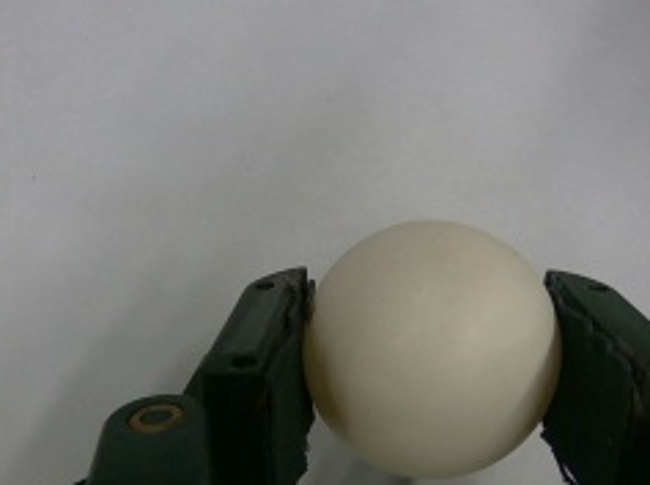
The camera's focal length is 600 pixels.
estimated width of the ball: 3.4 centimeters
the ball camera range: 7.1 centimeters
